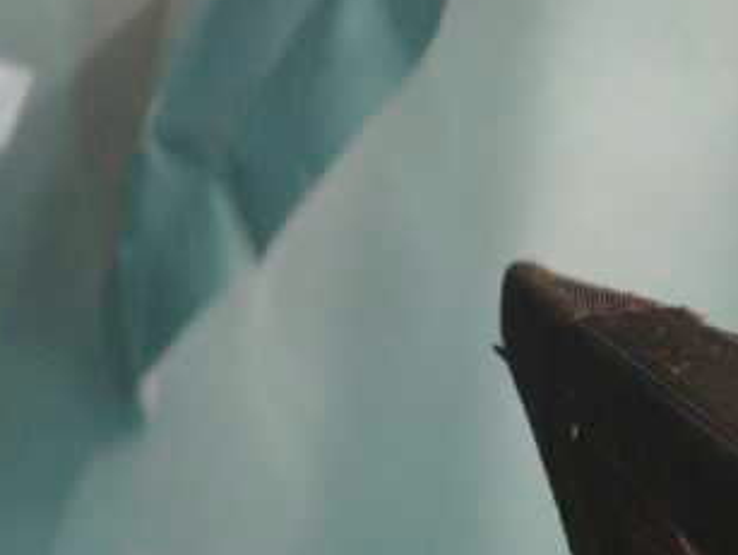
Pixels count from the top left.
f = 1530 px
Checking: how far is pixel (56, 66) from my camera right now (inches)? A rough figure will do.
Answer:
9
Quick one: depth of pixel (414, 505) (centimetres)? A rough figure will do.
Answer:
20
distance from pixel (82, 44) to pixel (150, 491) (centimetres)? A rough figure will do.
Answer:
7
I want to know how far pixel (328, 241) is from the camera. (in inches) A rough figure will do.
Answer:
9
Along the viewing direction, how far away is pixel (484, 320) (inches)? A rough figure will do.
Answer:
9
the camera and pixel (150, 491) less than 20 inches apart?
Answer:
Yes.
